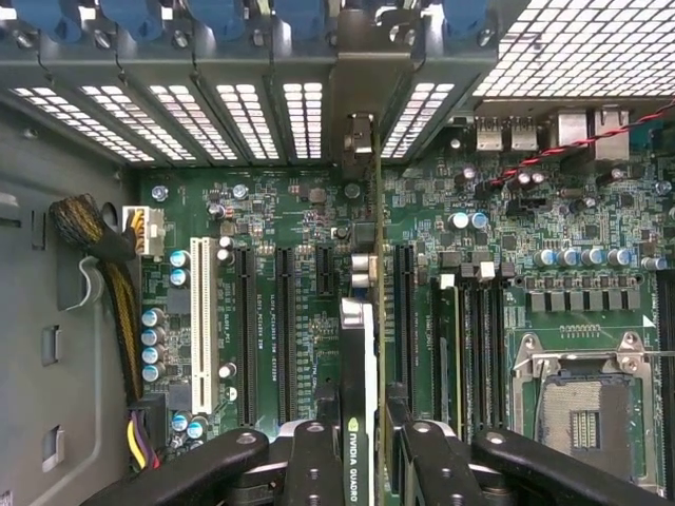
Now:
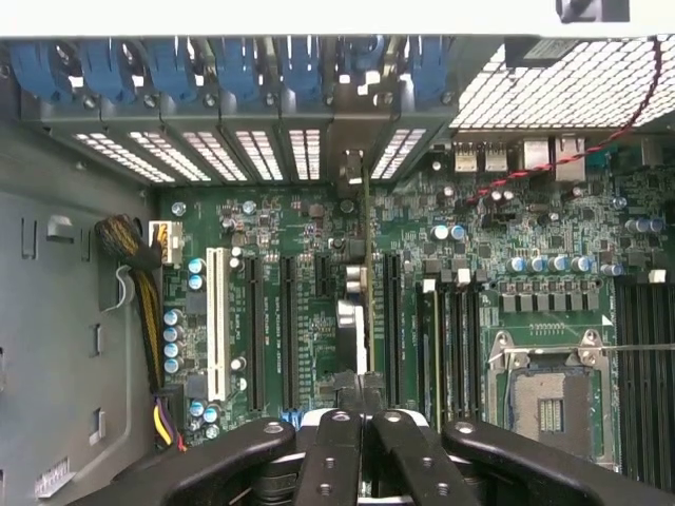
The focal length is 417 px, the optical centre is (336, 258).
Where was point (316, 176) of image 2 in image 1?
[318, 154]
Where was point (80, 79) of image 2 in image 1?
[12, 11]
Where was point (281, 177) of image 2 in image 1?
[276, 155]
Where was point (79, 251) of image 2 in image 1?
[29, 237]
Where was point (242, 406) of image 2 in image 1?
[231, 419]
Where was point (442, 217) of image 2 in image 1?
[461, 204]
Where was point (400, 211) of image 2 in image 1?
[412, 196]
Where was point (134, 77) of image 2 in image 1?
[82, 8]
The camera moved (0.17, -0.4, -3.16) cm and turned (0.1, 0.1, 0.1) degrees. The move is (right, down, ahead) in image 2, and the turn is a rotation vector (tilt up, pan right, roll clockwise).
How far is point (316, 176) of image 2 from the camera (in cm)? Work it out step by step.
In image 1: (318, 154)
Lens distortion: small
Corrected for the turn = (318, 154) rotated by (-0.1, -0.1, -0.1) degrees = (317, 155)
Shift in y = 155 - 176 = -21 px
Pixels from centre = 155 - 258 = -103 px
Depth = (focal length * move down - pixels from centre * move ahead) / shift = (417 * (-0.4) - (-103) * (-3.16)) / (-21) = (-166.8 - 325.48) / (-21) = -492.28 / (-21) = 23.4 cm
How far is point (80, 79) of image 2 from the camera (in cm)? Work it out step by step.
In image 1: (12, 11)
Lens distortion: small
Corrected for the turn = (12, 11) rotated by (-0.1, -0.1, -0.1) degrees = (11, 12)
Shift in x = 11 - 80 = -69 px
Pixels from centre = 11 - 336 = -325 px
Depth = (focal length * move right - pixels from centre * move ahead) / shift = (417 * 0.17 - (-325) * (-3.16)) / (-69) = (70.89 - 1027) / (-69) = -956.11 / (-69) = 13.9 cm
